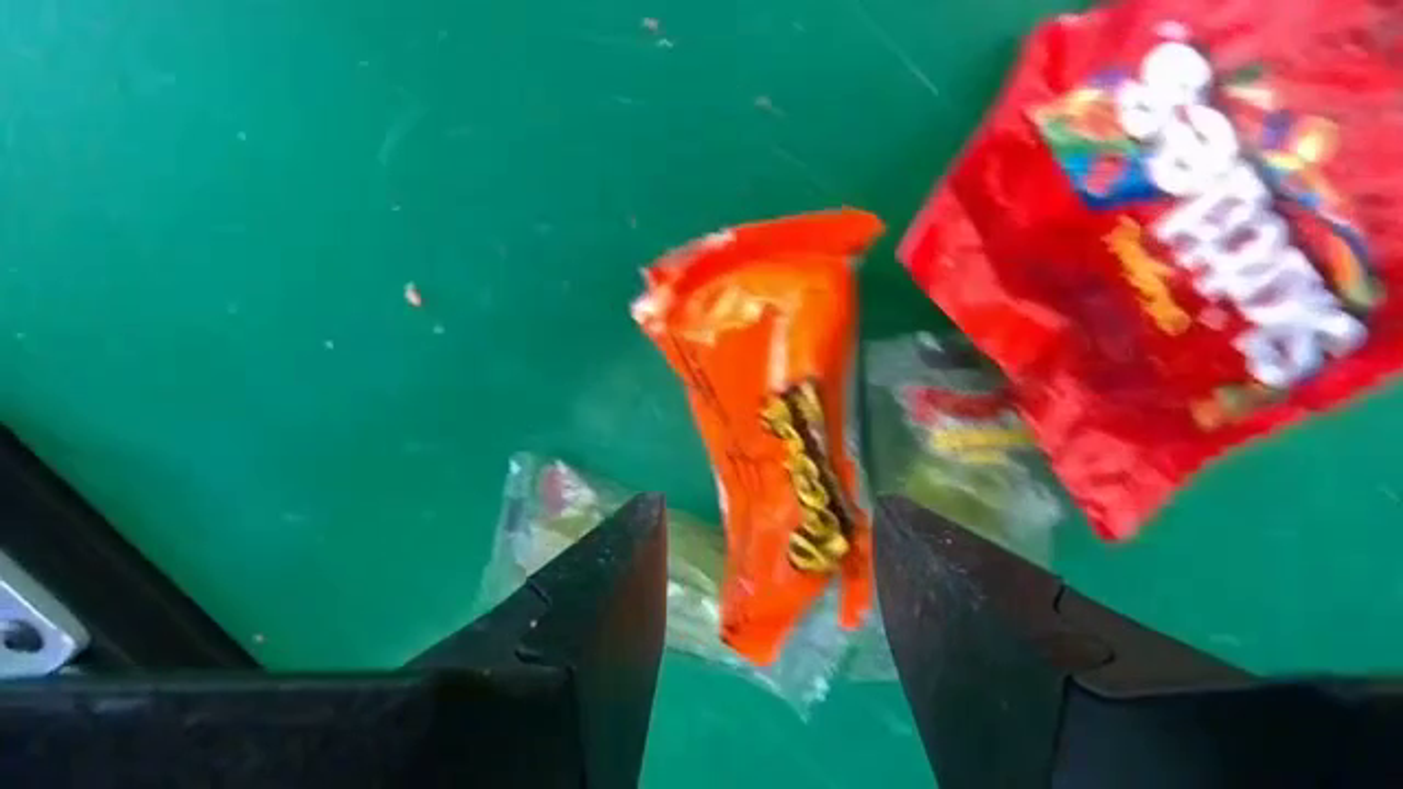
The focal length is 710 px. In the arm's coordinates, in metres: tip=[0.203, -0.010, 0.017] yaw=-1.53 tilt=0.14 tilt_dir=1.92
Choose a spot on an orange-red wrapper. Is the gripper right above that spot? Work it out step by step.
Orange-red wrapper: pixel (781, 474)
Going straight down, the gripper lands at: (774, 514)
Offset right in the image ≈ 0.001 m
Offset up in the image ≈ 0.007 m
Image right, in the arm's axes = (cos(yaw), sin(yaw)) = (cos(-1.53), sin(-1.53)) = (0.041, -0.999)
Image up, in the arm's axes = (-sin(yaw), cos(yaw)) = (0.999, 0.041)
Move = offset right * image right + offset up * image up = 0.001 * (0.041, -0.999) + 0.007 * (0.999, 0.041) = (0.007, -0.001) m
Target = tip + move = (0.203, -0.010) + (0.007, -0.001) = (0.210, -0.011) m
Distance to move = sqrt(0.007^2 + (-0.001)^2) = 0.007 m
Lined up (within 0.02 m)? 0.007 < 0.02, so yes
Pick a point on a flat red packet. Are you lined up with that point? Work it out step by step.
Flat red packet: pixel (1160, 261)
Going straight down, the gripper lands at: (774, 514)
Offset right in the image ≈ 0.053 m
Offset up in the image ≈ 0.040 m
Image right, in the arm's axes = (cos(yaw), sin(yaw)) = (cos(-1.53), sin(-1.53)) = (0.041, -0.999)
Image up, in the arm's axes = (-sin(yaw), cos(yaw)) = (0.999, 0.041)
Move = offset right * image right + offset up * image up = 0.053 * (0.041, -0.999) + 0.040 * (0.999, 0.041) = (0.042, -0.051) m
Target = tip + move = (0.203, -0.010) + (0.042, -0.051) = (0.245, -0.061) m
Distance to move = sqrt(0.042^2 + (-0.051)^2) = 0.066 m
Lined up (within 0.02 m)? 0.066 >= 0.02, so no
